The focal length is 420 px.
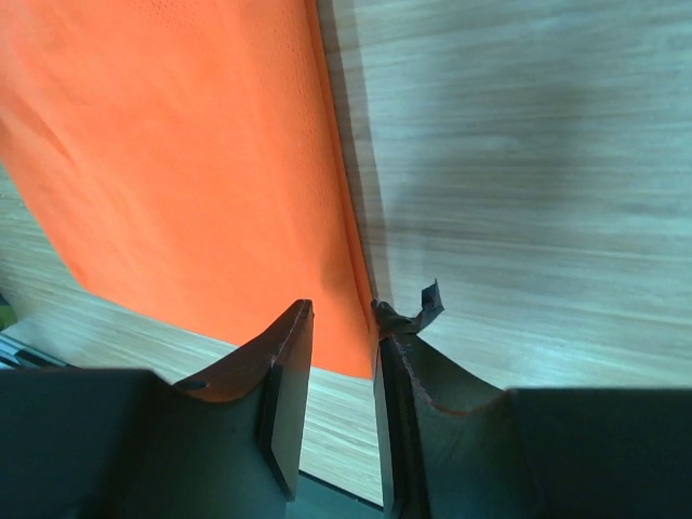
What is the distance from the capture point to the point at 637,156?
0.346 ft

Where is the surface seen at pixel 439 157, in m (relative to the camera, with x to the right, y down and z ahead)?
(0.029, -0.032, 0.132)

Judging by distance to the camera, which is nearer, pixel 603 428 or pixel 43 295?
pixel 603 428

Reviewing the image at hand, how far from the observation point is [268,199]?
15.9 cm

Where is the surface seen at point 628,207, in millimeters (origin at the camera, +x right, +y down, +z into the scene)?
(75, -14, 113)

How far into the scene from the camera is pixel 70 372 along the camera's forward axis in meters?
0.03

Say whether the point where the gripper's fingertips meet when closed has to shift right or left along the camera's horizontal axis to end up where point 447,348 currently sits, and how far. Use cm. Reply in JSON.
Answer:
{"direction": "right", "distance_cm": 4.3}

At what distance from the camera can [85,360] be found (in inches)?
17.21

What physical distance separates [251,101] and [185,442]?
0.12 metres

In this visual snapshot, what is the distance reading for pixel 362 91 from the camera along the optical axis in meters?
0.13

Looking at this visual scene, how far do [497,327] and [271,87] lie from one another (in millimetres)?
113

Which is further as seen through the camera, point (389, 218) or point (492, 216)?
point (389, 218)

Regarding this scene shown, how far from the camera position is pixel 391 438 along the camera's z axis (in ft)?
0.30

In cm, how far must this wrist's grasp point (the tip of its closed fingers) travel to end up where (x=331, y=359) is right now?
5.8

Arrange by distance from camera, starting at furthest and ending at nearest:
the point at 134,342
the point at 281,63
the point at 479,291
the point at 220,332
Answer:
the point at 134,342
the point at 220,332
the point at 479,291
the point at 281,63

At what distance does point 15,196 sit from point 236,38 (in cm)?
27.7

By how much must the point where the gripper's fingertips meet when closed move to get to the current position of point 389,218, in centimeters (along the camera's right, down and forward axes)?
(1.8, -3.2, 0.4)

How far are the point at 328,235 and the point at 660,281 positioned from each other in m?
0.10

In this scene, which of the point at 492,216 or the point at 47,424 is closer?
the point at 47,424

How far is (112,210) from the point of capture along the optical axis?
22.3cm

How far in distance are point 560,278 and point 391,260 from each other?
59mm

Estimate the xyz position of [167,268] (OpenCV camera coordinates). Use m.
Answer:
(-0.098, 0.005, 0.229)

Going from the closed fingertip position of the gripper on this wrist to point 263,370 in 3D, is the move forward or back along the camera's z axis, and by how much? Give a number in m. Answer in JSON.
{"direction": "back", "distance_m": 0.065}

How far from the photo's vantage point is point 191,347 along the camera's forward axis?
292mm

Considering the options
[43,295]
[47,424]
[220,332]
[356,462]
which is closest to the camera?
[47,424]

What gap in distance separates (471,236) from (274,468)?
0.10 meters

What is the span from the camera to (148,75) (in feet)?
0.51
